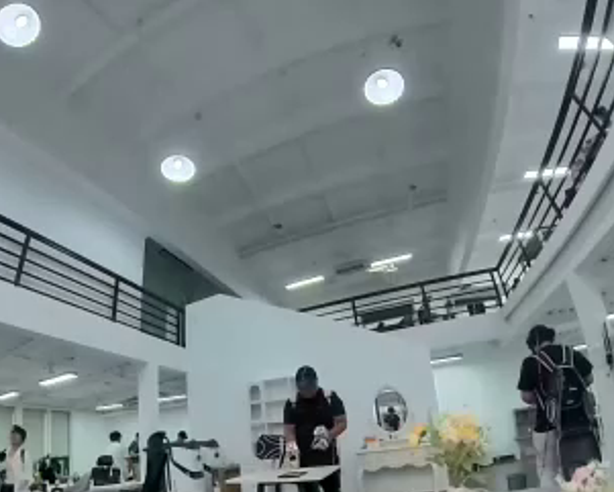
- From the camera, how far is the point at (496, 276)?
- 644.7 cm
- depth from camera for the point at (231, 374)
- 430.5 cm
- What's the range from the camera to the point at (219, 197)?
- 627.6 cm
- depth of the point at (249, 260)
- 792.4 cm
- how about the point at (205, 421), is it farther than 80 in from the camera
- yes
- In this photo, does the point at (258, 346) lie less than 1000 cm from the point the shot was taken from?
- yes
